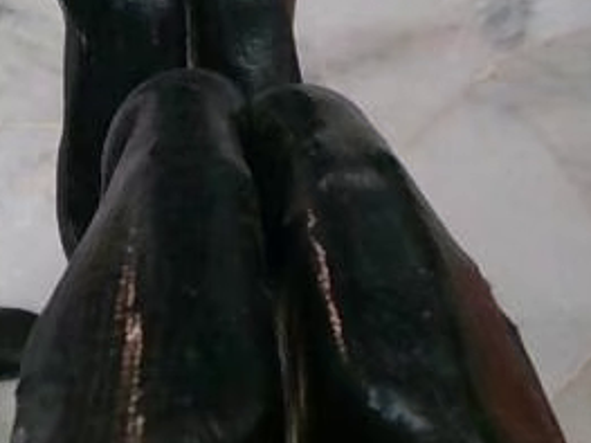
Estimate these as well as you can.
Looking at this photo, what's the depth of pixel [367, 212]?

About 68 mm

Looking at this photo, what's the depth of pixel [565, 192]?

About 1029 mm

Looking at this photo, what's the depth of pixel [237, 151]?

About 77 mm

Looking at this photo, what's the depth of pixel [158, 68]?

About 106 mm

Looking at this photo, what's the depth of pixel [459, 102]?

About 1055 mm

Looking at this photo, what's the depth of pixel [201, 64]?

About 109 mm

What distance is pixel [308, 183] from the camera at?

About 72 mm

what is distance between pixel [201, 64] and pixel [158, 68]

About 6 mm

